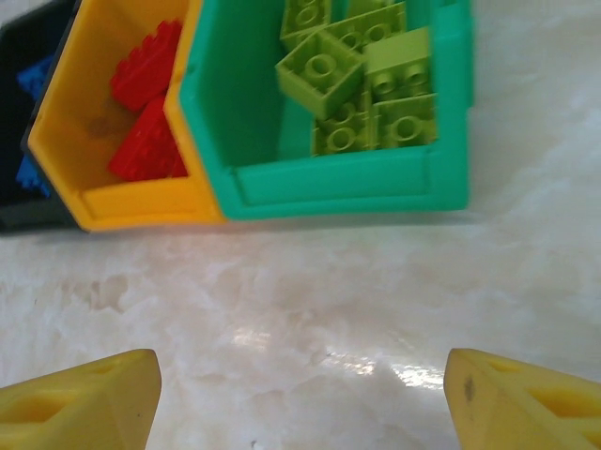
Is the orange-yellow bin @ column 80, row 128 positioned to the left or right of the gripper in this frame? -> left
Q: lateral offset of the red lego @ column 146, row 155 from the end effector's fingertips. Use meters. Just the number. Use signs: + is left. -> 0.104
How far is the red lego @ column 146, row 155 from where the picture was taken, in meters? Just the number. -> 0.250
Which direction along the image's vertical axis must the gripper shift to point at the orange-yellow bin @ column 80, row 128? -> up
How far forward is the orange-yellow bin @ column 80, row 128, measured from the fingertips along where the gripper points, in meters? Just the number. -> 0.180
